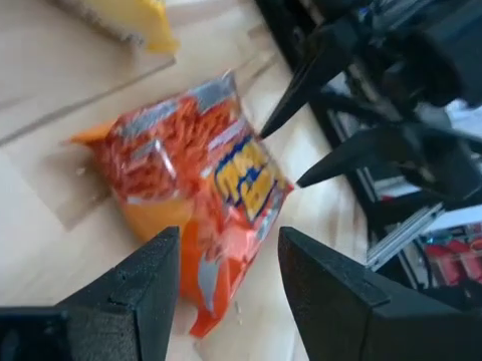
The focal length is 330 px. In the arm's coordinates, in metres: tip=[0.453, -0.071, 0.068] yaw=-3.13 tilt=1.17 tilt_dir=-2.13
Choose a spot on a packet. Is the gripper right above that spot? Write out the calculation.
Packet: at (198, 171)
Going straight down, the gripper lands at: (108, 273)
Gap right in the picture ~ 0.018 m
Gap up in the picture ~ 0.048 m
Picture right, in the arm's axes = (cos(yaw), sin(yaw)) = (cos(-3.13), sin(-3.13)) = (-1.000, -0.012)
Picture up, in the arm's axes = (-sin(yaw), cos(yaw)) = (0.012, -1.000)
Move = gap right * picture right + gap up * picture up = 0.018 * (-1.000, -0.012) + 0.048 * (0.012, -1.000) = (-0.017, -0.048) m
New position = tip + move = (0.453, -0.071) + (-0.017, -0.048) = (0.436, -0.119) m
Length of the move = sqrt((-0.017)**2 + (-0.048)**2) = 0.051 m
Lined up (within 0.02 m)? 0.051 >= 0.02, so no
